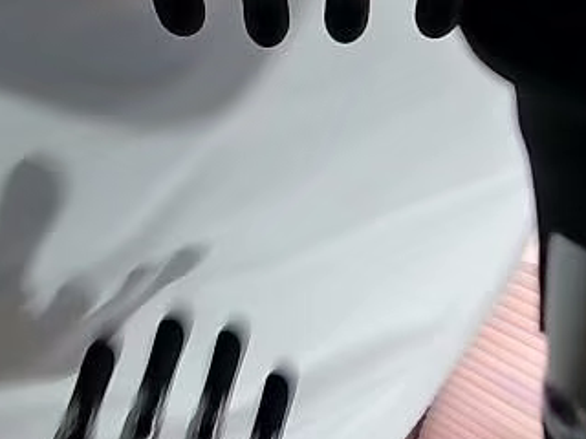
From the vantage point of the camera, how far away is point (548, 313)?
9.6cm

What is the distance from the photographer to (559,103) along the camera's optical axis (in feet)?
0.216

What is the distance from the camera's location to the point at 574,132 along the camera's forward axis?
0.230 ft

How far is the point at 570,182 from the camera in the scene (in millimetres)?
76

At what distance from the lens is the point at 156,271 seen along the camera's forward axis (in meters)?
0.292

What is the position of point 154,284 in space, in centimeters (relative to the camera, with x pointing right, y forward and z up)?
(-7.2, 29.7, -3.3)

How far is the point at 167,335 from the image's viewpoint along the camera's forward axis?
235 mm

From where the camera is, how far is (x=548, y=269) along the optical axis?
91 millimetres

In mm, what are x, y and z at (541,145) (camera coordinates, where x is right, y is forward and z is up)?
(33, 76, 10)

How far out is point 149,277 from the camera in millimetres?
292

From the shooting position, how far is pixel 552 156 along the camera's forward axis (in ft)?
0.249

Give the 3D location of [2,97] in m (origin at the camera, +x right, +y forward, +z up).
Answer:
(-0.101, 0.193, 0.042)
